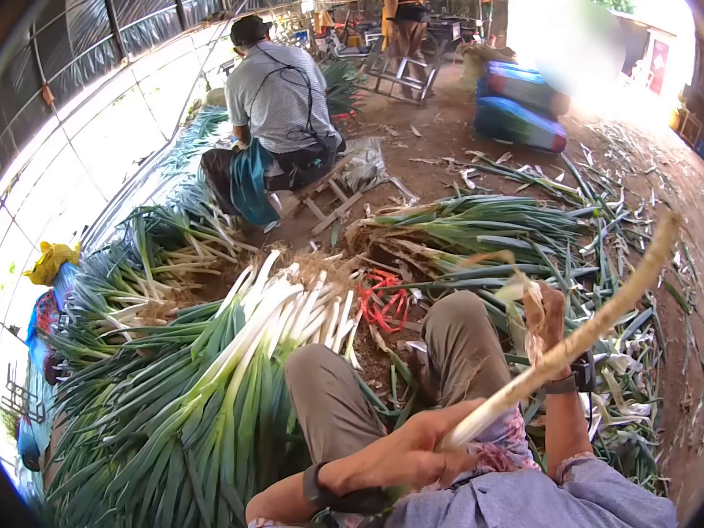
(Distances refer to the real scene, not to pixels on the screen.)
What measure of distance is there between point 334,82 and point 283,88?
0.85 m

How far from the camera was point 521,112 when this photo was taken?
123.1 cm

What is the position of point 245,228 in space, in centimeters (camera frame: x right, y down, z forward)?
(-55.6, -18.3, 133.1)

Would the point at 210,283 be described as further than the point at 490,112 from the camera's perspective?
No

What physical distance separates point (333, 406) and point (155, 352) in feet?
2.39

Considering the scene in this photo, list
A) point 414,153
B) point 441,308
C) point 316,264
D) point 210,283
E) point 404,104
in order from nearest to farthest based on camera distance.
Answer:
point 441,308
point 316,264
point 210,283
point 414,153
point 404,104

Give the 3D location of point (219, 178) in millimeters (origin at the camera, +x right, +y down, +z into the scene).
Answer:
(-592, -378, 1058)

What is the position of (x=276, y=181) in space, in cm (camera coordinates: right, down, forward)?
(-29.7, -32.2, 100.1)

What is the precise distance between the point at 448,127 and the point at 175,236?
187.0 centimetres

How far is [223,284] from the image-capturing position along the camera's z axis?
1136 millimetres

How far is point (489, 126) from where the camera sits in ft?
4.63

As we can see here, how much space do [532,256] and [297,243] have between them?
3.332ft

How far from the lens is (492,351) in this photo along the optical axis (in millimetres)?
388

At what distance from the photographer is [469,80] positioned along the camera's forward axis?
204.3cm

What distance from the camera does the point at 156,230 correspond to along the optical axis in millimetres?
1253

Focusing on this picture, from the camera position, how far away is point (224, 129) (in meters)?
2.19

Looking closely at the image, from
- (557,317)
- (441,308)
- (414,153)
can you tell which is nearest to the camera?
(557,317)

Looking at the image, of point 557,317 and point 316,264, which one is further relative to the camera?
point 316,264

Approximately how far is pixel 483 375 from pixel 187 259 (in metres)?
1.34

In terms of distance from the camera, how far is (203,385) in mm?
529

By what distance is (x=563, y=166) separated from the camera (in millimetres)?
1256

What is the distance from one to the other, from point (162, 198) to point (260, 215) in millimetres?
1243

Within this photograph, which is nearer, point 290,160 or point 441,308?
point 441,308
